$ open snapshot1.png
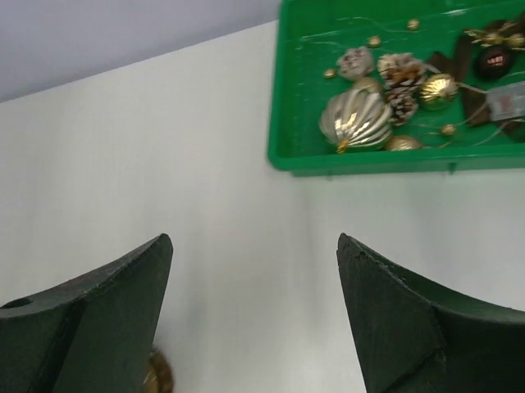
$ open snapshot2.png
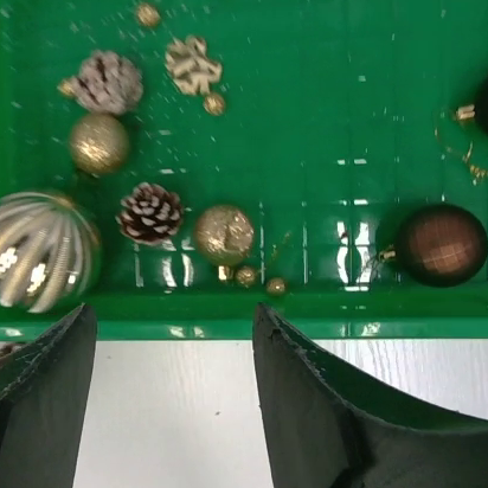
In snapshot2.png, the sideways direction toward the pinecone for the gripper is left.
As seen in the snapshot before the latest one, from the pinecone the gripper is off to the left.
